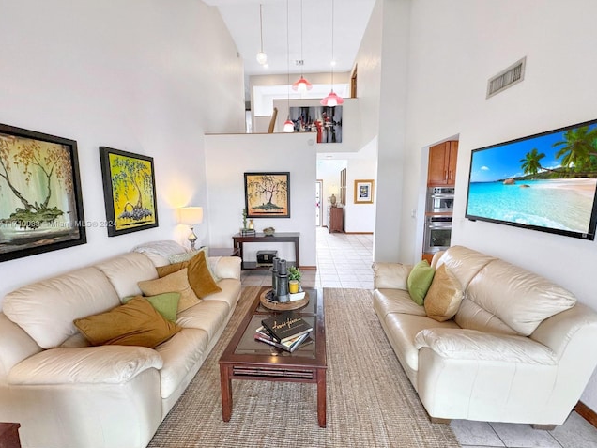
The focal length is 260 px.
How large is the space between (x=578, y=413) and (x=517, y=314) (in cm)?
83

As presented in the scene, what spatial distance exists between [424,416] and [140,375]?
69.4 inches

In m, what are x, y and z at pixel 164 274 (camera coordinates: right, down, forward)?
(-1.27, 0.48, 2.42)

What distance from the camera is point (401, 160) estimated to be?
445 cm

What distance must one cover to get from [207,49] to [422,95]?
3.67m

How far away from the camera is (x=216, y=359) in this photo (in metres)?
2.26

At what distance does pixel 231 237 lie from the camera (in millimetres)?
4679

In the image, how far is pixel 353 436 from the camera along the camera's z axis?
1.55 meters

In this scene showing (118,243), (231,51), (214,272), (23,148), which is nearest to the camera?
(23,148)

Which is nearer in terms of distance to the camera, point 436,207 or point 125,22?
point 125,22

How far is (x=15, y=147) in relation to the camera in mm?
1610

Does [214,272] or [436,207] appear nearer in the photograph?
[214,272]

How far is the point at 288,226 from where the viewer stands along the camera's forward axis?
4.68m

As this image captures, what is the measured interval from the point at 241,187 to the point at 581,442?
4531mm

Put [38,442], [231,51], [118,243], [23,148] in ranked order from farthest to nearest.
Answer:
[231,51] → [118,243] → [23,148] → [38,442]

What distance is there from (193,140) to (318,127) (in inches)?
137

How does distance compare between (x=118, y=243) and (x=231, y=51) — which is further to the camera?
(x=231, y=51)

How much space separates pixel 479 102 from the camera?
2581 mm

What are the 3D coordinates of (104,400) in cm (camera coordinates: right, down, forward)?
(-98, 89, 129)

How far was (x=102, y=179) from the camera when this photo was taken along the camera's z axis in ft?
7.56

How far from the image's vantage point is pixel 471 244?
108 inches

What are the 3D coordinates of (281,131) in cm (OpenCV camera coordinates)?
(-46, -245, 676)

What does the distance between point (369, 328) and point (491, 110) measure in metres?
2.45
